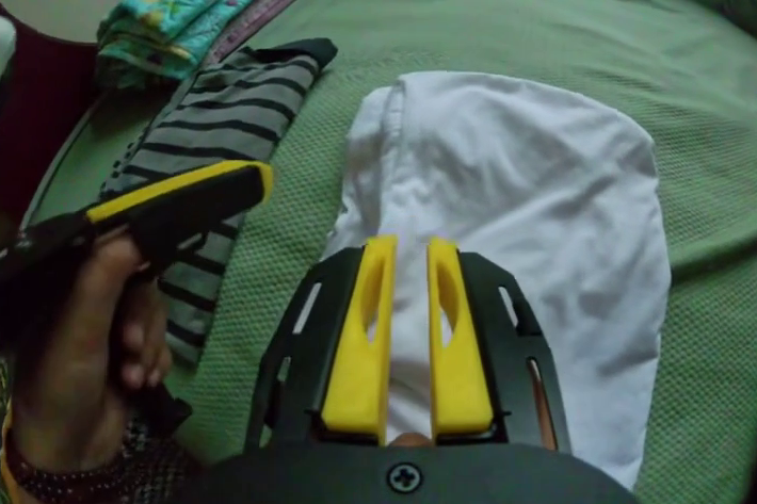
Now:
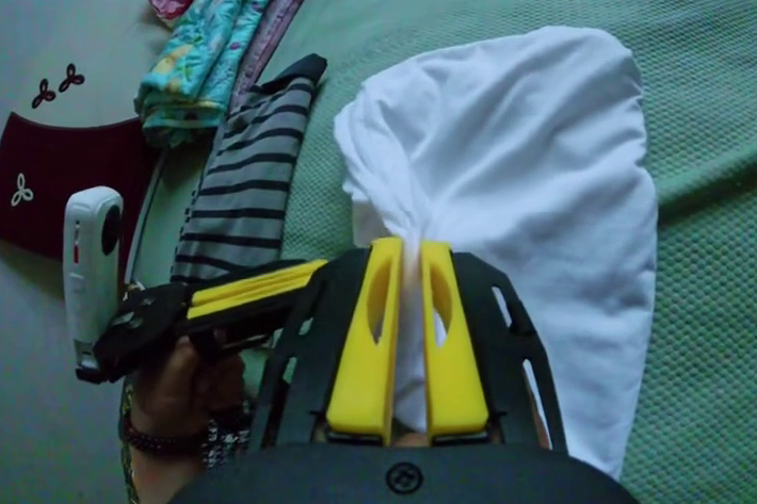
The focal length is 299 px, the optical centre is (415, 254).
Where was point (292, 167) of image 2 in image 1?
[273, 149]
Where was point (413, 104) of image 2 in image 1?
[453, 123]
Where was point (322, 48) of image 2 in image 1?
[332, 38]
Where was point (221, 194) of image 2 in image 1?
[171, 154]
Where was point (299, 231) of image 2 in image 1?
[267, 225]
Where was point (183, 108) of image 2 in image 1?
[151, 47]
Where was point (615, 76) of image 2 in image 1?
[639, 158]
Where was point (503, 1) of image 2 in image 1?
[533, 61]
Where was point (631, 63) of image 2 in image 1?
[652, 151]
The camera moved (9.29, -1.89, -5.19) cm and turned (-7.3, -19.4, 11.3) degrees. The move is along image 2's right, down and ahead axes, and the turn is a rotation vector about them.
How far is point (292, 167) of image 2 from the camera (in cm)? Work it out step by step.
Match in image 1: (273, 149)
Lens distortion: too large to triangulate
Depth ≈ 39.0 cm
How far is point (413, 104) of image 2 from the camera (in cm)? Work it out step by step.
Match in image 1: (453, 123)
Lens distortion: too large to triangulate
Depth ≈ 27.4 cm
